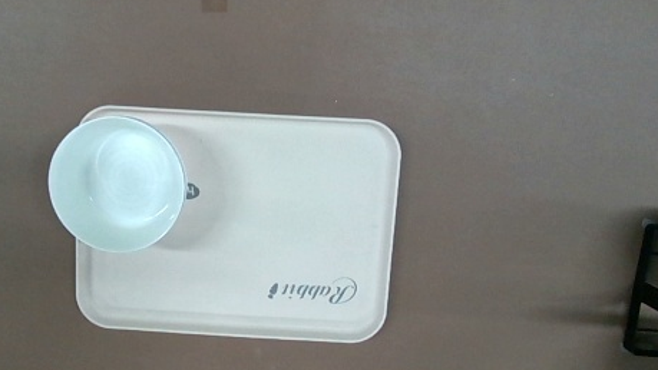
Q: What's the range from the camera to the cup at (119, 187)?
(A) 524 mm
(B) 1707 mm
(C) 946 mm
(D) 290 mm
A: (A)
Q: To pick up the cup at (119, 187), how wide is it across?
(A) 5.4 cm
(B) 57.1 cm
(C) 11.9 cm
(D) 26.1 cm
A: (C)
